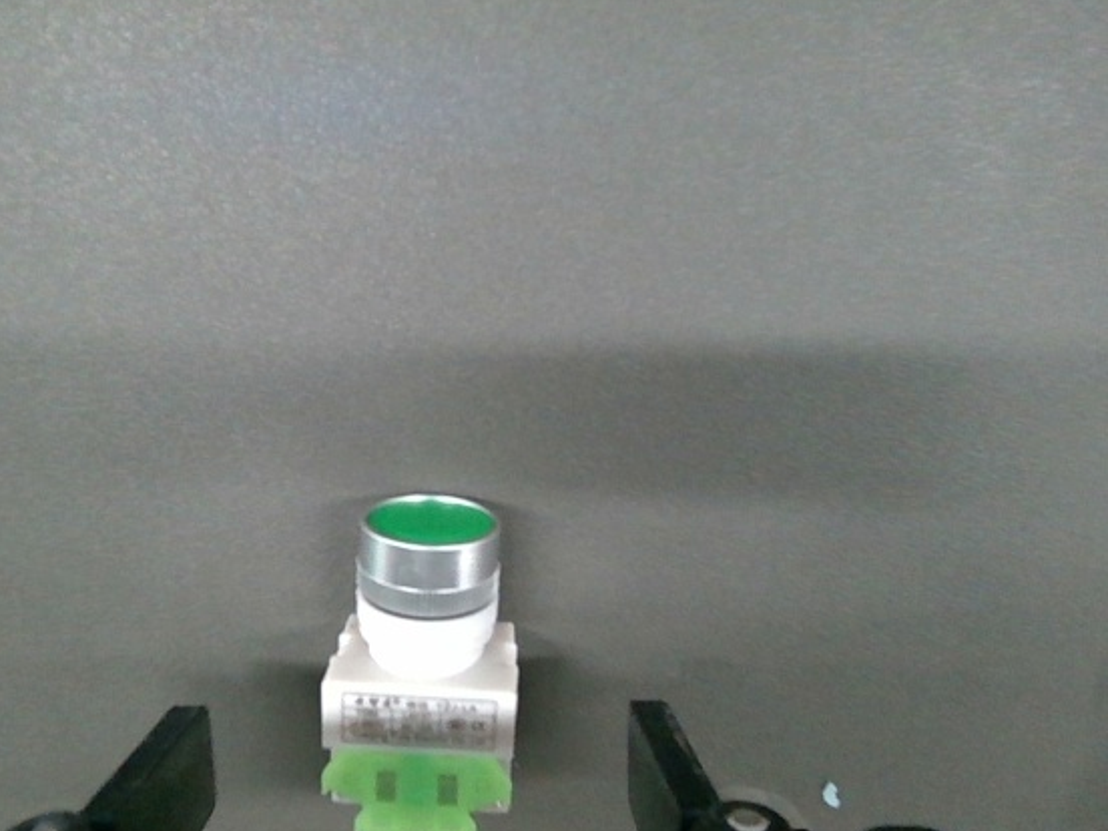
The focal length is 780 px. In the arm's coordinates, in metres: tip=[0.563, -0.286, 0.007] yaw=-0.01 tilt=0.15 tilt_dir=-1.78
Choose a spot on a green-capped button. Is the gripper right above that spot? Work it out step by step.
Green-capped button: at (418, 671)
Going straight down, the gripper lands at: (422, 760)
Offset right in the picture: about 0.002 m
Offset up in the picture: about 0.026 m
Picture right, in the arm's axes = (cos(yaw), sin(yaw)) = (cos(-0.01), sin(-0.01)) = (1.000, -0.010)
Picture up, in the arm's axes = (-sin(yaw), cos(yaw)) = (0.010, 1.000)
Move = offset right * picture right + offset up * picture up = 0.002 * (1.000, -0.010) + 0.026 * (0.010, 1.000) = (0.002, 0.026) m
Target = tip + move = (0.563, -0.286) + (0.002, 0.026) = (0.565, -0.260) m
Distance to move = sqrt(0.002^2 + 0.026^2) = 0.026 m
Lined up (within 0.02 m)? 0.026 >= 0.02, so no
